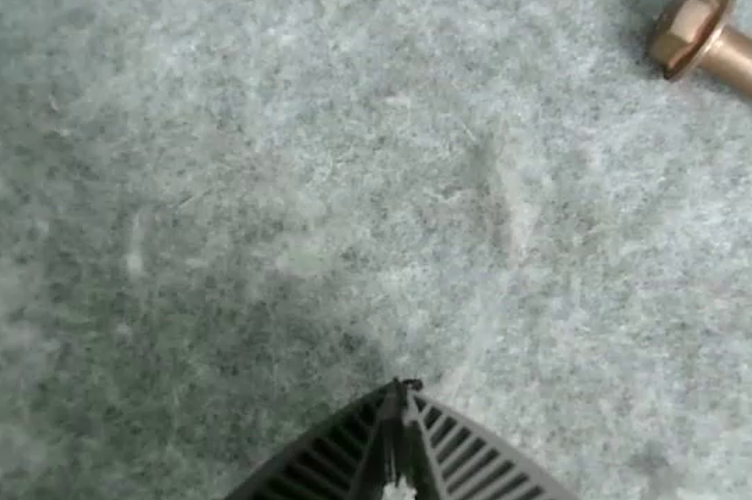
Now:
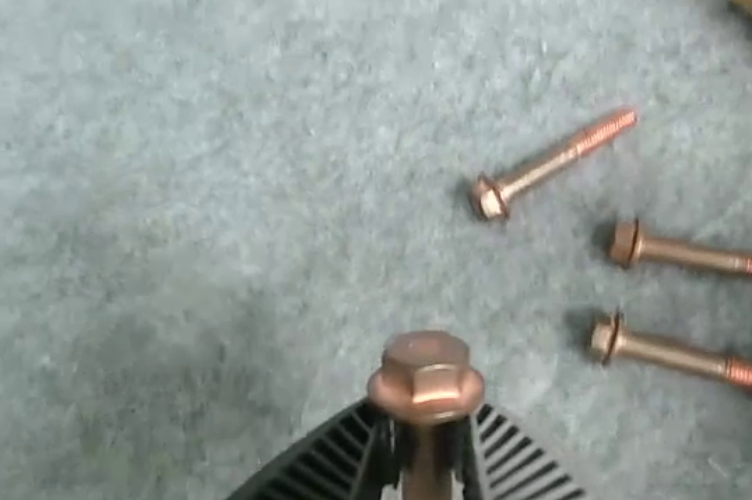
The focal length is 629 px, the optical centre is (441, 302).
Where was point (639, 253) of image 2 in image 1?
out of view
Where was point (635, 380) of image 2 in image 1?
[705, 117]
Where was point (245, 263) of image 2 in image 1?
out of view
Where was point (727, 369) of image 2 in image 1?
out of view
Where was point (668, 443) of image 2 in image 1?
[730, 222]
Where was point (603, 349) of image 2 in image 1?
[681, 48]
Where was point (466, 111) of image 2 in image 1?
out of view
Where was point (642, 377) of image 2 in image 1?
[717, 115]
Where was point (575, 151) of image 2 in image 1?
out of view
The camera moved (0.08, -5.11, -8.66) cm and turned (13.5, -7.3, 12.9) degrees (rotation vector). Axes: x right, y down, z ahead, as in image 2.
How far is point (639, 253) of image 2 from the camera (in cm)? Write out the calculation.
In image 1: out of view, so can't triangulate
Estimated depth ≈ 23.4 cm
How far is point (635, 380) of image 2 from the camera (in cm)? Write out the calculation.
In image 1: (705, 117)
Lens distortion: small
With the camera's turn undone = (705, 117) rotated by (-13.5, 7.3, -12.9) degrees = (755, 200)
Parallax in y = 200 - 380 = -180 px
Pixels from centre = 200 - 302 = -102 px
Depth = (focal length * move down - pixels from centre * move ahead) / parallax = (629 * (-5.11) - (-102) * (-8.66)) / (-180) = (-3214.19 - 883.32) / (-180) = -4097.51 / (-180) = 22.8 cm
